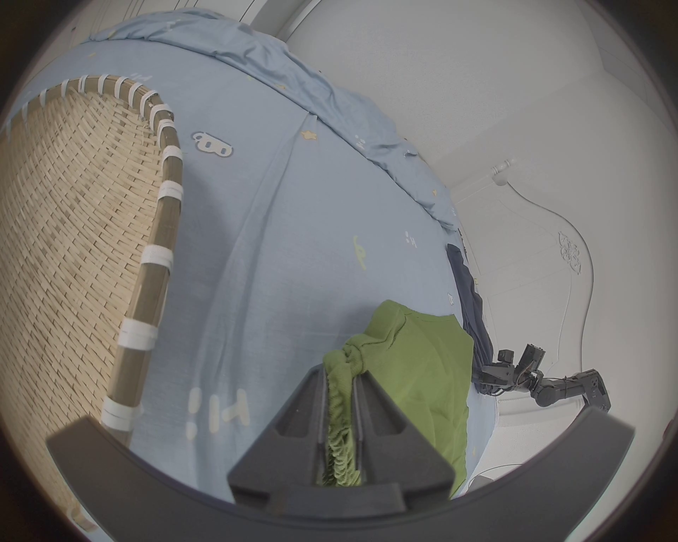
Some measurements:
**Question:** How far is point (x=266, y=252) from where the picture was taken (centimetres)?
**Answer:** 15.7 centimetres.

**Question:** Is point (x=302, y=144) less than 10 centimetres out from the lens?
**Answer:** no

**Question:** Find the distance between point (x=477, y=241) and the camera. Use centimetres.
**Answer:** Roughly 93.6 centimetres from the viewpoint.

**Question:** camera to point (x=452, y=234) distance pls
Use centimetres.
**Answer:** Roughly 80.0 centimetres from the viewpoint.

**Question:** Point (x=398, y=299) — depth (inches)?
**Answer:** Close to 10.9 inches.

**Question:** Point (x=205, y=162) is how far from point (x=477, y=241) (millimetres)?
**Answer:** 1255 millimetres

